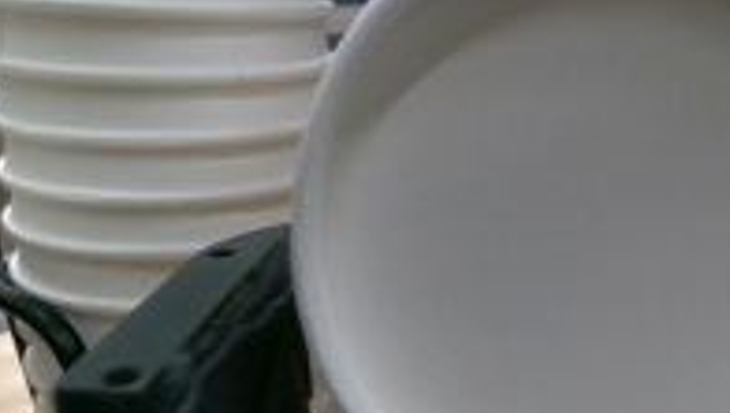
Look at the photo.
How far away does the surface at (497,113) sit from the point where this was shot?
[A] 8.5 cm
[B] 5.2 cm
[C] 13.9 cm
[D] 3.2 cm
Answer: A
Depth of the surface at (195,113) from the viewer?
[A] 19.9 cm
[B] 11.2 cm
[C] 35.3 cm
[D] 6.3 cm
Answer: A
For this image, determine the depth of the surface at (147,143).
[A] 19.7 cm
[B] 70.2 cm
[C] 37.2 cm
Answer: A
